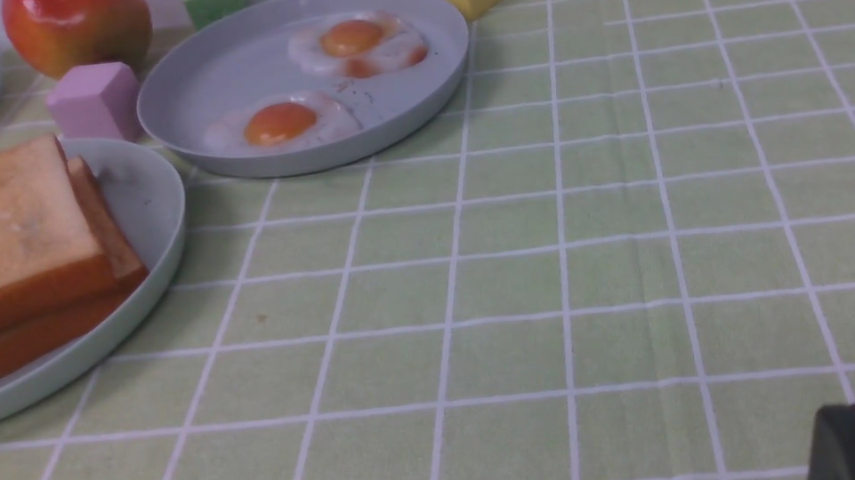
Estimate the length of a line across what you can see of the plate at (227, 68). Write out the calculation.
Physical size ~ 18.3 cm
Opposite edges: (139, 120), (468, 46)
Size in the image = sqrt((468 - 139)**2 + (120 - 46)**2) = 337 px
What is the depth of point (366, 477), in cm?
27.5
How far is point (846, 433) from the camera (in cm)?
9.9
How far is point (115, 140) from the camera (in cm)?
41.7
